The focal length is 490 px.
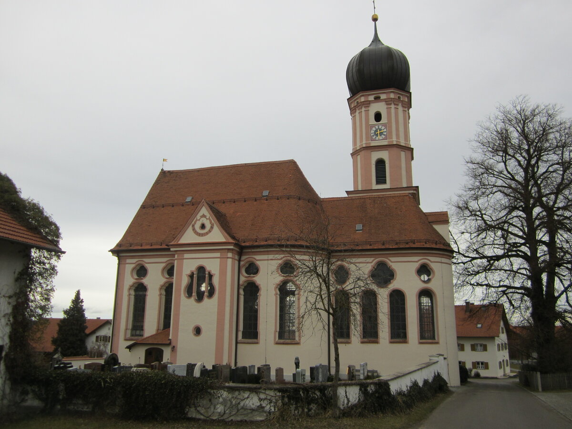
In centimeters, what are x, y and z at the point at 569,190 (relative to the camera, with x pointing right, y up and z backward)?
(1457, 124, -2495)

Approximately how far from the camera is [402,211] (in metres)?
27.9

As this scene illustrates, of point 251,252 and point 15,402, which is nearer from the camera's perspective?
point 15,402

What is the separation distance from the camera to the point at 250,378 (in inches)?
769

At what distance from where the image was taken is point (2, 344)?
1502cm

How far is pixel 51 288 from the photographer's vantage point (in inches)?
945

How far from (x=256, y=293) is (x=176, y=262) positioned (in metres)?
4.50

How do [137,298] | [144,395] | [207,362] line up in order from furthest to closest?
[137,298]
[207,362]
[144,395]

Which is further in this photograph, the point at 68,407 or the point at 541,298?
the point at 541,298

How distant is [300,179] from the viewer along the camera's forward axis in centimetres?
2980

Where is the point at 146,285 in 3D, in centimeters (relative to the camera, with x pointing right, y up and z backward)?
(-798, -408, -2780)

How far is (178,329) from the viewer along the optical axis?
24.4 metres

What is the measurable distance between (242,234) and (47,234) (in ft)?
33.0

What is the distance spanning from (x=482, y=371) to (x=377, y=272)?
29787 mm

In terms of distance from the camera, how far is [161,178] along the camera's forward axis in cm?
3316

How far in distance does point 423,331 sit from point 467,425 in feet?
37.6

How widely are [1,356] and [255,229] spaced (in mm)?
14382

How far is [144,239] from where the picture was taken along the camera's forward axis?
93.8ft

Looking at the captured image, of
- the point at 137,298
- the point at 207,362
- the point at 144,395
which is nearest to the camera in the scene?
the point at 144,395

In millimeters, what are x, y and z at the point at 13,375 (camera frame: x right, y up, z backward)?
(-8552, -5056, -15211)

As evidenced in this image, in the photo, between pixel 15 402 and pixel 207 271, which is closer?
pixel 15 402

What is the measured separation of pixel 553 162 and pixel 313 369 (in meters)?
17.3

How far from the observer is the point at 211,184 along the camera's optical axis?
103 feet
